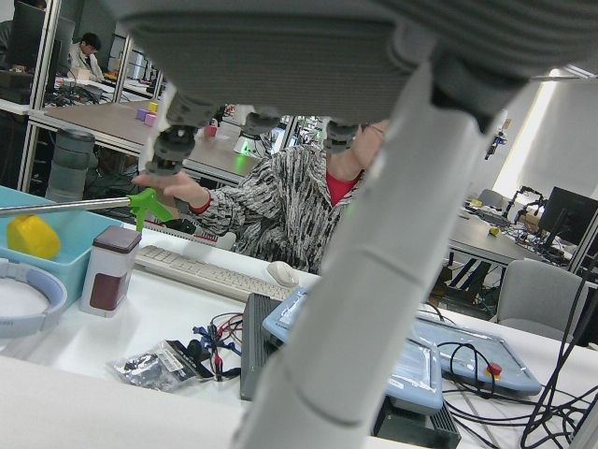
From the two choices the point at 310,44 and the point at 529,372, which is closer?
the point at 310,44

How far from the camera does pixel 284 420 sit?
64mm

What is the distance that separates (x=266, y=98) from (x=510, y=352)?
111.1cm

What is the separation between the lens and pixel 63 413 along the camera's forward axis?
0.424m

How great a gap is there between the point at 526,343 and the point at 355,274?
1.314 metres

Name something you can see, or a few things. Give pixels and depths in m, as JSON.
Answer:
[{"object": "seated person", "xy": [281, 200], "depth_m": 1.210}]

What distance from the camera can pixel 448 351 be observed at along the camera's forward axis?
940mm

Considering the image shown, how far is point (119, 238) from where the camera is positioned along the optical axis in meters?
0.722

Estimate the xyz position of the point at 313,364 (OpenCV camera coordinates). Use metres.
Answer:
(0.002, 0.021, 0.064)

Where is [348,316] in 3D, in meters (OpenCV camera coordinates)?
(0.007, 0.014, 0.065)

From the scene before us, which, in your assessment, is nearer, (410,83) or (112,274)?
(410,83)

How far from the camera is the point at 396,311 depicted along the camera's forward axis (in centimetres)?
6.5

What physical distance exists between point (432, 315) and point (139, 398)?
0.838 meters

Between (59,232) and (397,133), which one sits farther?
(59,232)

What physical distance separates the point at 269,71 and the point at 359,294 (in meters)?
0.052

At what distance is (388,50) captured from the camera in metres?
0.082

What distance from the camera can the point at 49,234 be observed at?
77.4 cm

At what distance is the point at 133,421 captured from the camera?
44.2 cm
